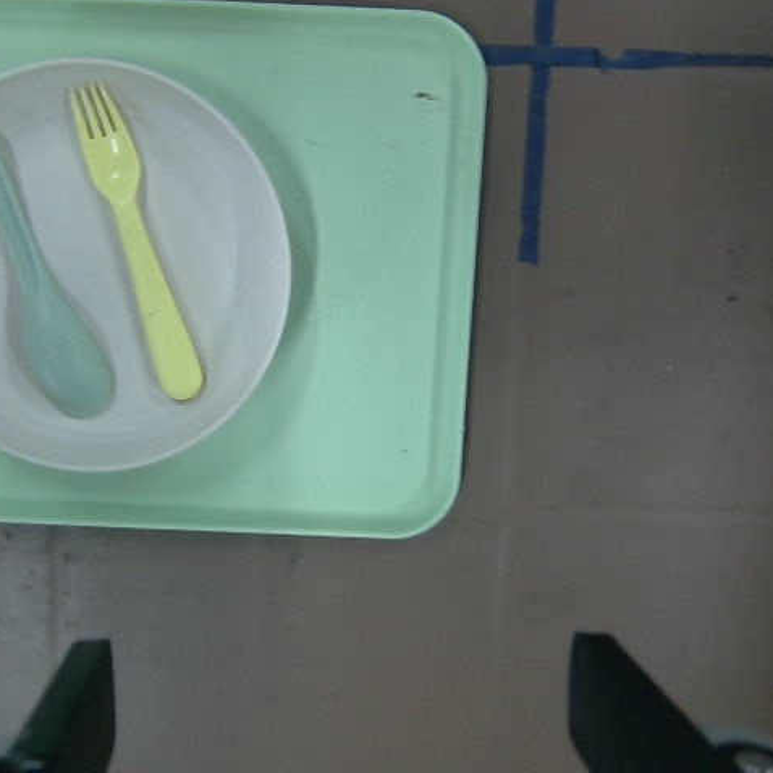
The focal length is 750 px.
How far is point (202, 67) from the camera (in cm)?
37.7
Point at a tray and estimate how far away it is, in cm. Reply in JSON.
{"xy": [359, 105], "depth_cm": 38.0}
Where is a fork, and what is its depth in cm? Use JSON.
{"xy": [110, 154], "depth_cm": 37.4}
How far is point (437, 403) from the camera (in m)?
0.396
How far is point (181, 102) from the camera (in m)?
0.364
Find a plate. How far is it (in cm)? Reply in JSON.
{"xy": [211, 207], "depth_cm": 38.3}
